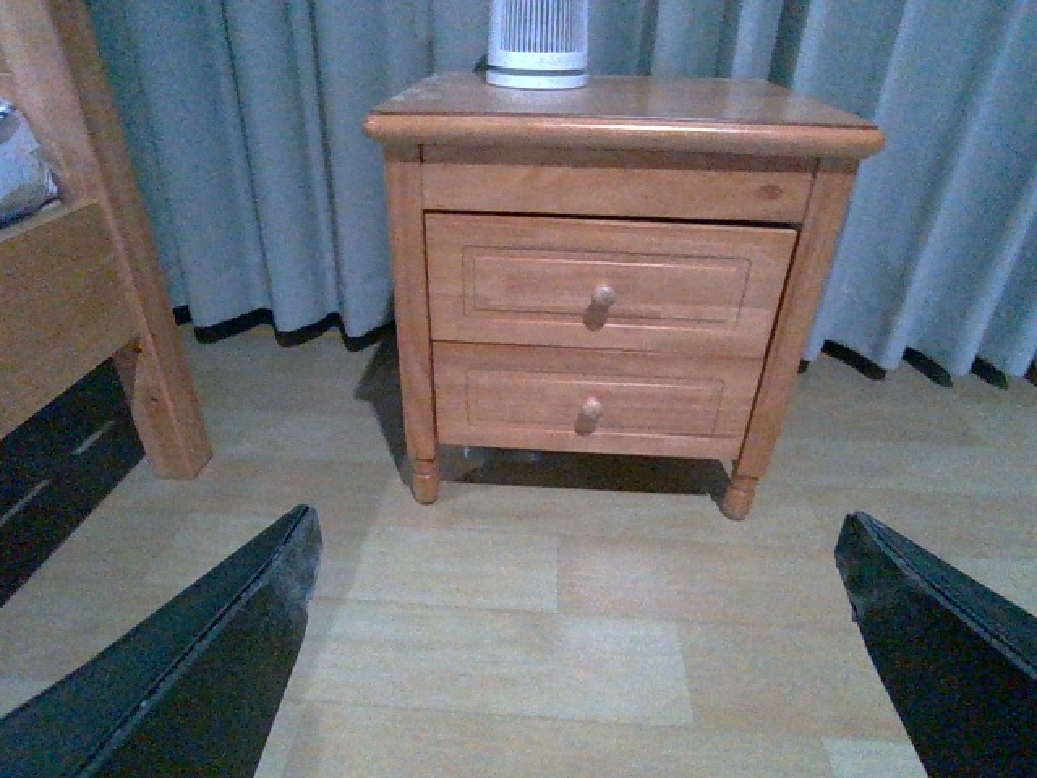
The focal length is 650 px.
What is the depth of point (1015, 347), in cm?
108.9
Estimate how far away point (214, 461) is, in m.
0.933
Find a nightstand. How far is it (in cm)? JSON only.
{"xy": [613, 243], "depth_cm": 64.1}
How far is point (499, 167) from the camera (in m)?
0.604
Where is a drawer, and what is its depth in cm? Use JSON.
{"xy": [512, 279], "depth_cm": 66.5}
